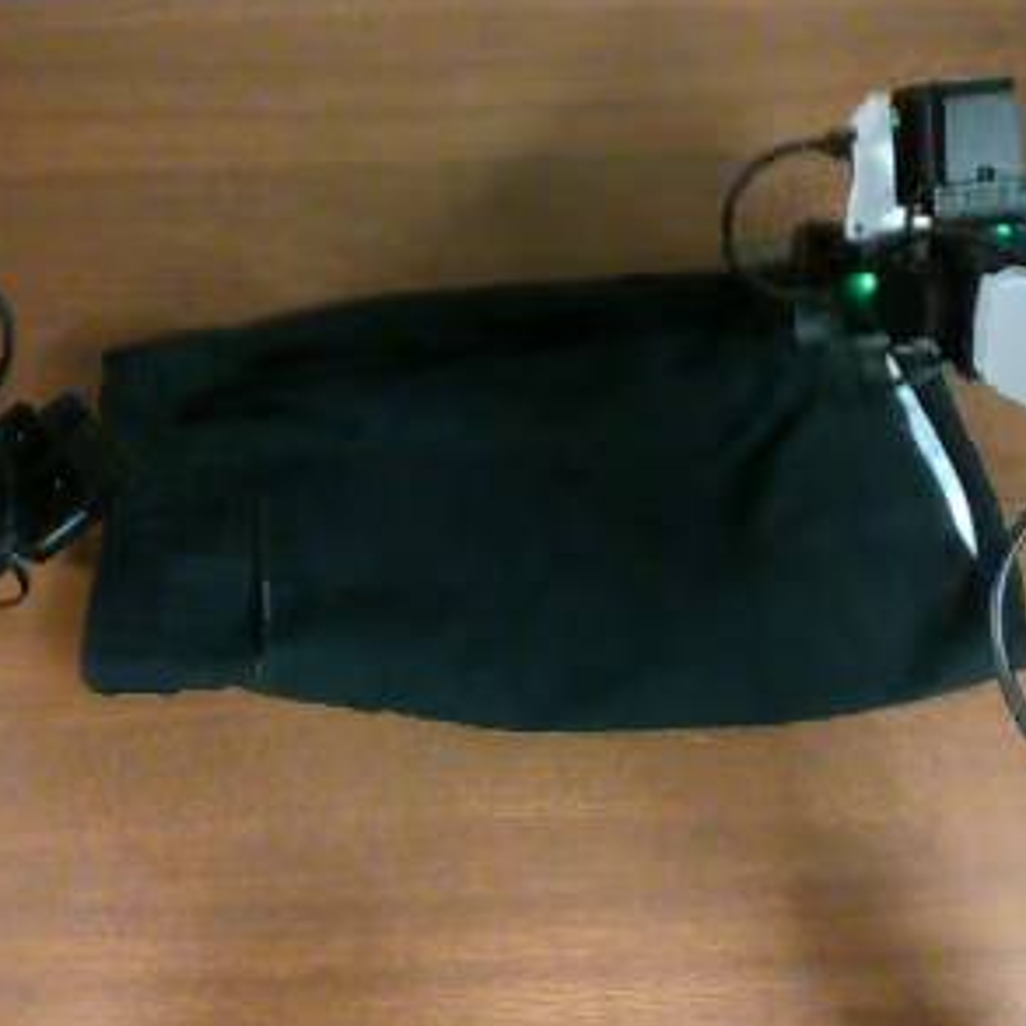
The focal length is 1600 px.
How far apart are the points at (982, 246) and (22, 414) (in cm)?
46.9
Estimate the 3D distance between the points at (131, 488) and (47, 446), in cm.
4.6
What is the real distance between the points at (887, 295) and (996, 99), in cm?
12.3
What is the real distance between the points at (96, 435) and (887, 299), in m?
0.42
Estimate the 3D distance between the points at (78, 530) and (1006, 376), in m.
0.45
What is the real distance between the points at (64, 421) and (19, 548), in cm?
7.7
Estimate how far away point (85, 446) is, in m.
0.82
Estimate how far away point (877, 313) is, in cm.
85.1
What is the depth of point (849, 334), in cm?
88.6
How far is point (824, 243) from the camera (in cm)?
87.6
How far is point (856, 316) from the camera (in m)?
0.88
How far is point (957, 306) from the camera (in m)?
0.72
